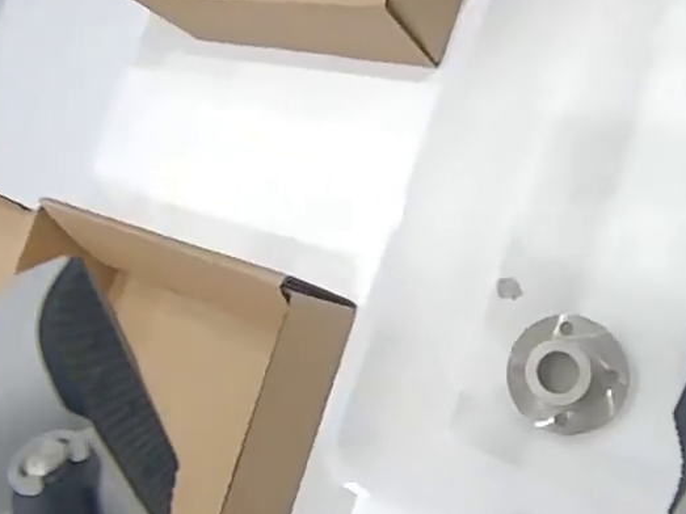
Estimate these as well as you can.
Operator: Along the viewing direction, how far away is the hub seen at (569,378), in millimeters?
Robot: 288 mm.
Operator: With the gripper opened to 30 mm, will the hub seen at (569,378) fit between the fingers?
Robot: Nope.
